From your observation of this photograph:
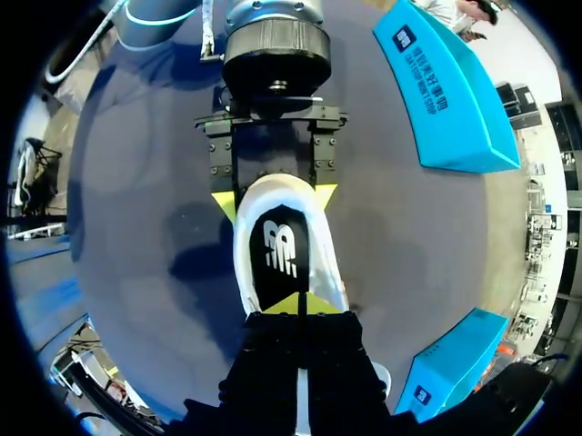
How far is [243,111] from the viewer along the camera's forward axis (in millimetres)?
134

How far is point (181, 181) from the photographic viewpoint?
7.57 inches

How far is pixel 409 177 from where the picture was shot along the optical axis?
0.271 meters

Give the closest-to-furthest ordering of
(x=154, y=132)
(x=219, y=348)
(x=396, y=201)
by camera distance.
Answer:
(x=154, y=132) < (x=219, y=348) < (x=396, y=201)

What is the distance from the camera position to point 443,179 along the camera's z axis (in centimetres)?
29.5

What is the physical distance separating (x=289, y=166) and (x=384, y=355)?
36.8 centimetres

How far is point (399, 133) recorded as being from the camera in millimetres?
265

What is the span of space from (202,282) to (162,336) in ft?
0.412

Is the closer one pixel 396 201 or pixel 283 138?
pixel 283 138

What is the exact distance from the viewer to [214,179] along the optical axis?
0.485 feet

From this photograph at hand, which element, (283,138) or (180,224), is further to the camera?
(283,138)

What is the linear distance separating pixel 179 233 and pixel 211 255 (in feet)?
0.158

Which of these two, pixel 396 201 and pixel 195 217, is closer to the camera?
pixel 195 217

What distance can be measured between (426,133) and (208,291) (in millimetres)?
397

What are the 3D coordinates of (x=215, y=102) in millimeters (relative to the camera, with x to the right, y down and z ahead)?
(-116, -160, 196)

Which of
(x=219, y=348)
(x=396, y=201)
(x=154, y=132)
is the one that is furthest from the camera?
(x=396, y=201)

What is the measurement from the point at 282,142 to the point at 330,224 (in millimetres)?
120

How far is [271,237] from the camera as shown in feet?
0.591

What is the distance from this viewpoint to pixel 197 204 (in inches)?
7.84

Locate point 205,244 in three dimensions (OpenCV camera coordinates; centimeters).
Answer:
(-11.4, 2.5, 20.3)

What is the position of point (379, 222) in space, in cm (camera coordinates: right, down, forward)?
(10.8, -0.1, 25.7)

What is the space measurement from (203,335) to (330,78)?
41.9 centimetres

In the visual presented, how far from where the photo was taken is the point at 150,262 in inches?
7.23
